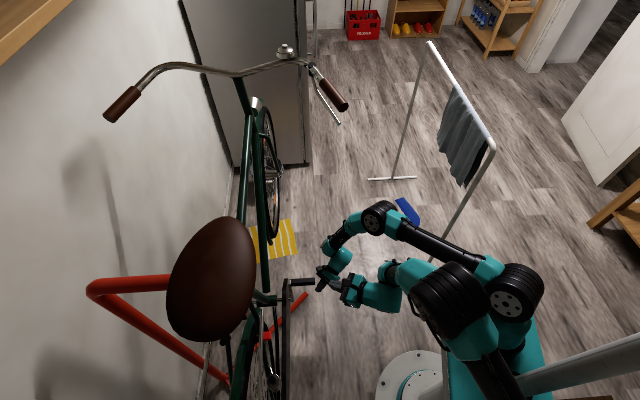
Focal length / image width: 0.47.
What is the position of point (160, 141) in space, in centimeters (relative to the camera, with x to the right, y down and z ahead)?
(-67.8, -24.9, 131.7)

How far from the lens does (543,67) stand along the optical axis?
11.762ft

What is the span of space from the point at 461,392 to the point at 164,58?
1710 millimetres

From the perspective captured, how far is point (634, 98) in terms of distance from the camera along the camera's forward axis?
7.195ft

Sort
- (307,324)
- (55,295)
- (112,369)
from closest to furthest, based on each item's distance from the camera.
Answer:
(55,295) → (112,369) → (307,324)

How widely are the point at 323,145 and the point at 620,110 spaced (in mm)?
2256

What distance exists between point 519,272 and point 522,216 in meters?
1.696

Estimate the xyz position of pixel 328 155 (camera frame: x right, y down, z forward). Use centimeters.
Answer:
(7.4, -38.7, 269.3)

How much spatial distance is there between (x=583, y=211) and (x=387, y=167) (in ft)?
4.826

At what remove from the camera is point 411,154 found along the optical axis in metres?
2.696

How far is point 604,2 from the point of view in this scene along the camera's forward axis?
3145mm

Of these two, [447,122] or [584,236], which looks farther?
[584,236]

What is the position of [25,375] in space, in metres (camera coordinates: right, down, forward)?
(-0.616, 0.367, 0.648)

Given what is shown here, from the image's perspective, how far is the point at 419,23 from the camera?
13.445 feet

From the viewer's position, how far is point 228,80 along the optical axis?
6.438 feet

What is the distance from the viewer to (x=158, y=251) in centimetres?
124.5

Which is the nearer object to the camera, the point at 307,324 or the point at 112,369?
the point at 112,369

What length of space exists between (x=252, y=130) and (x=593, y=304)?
222.7 cm

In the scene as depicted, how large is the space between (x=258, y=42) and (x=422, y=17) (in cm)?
333.4

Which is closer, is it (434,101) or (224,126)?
(224,126)

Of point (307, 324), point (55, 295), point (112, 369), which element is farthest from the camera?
point (307, 324)

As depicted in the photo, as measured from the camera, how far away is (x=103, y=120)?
0.949 m

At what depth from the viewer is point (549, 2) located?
3.154 metres
